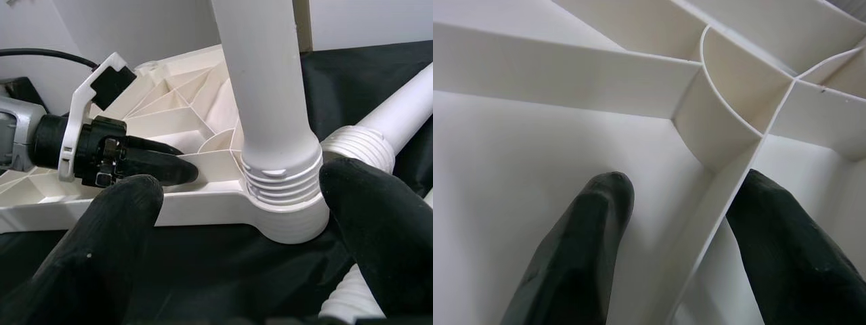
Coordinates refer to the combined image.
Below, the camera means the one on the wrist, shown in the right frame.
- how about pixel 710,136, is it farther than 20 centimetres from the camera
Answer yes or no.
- No
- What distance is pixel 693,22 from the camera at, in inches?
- It's roughly 4.5 inches from the lens.
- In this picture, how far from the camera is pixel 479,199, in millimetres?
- Somewhere near 95 millimetres.
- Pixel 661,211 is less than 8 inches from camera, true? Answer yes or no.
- Yes
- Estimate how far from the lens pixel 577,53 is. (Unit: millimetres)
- I'd say 91 millimetres.
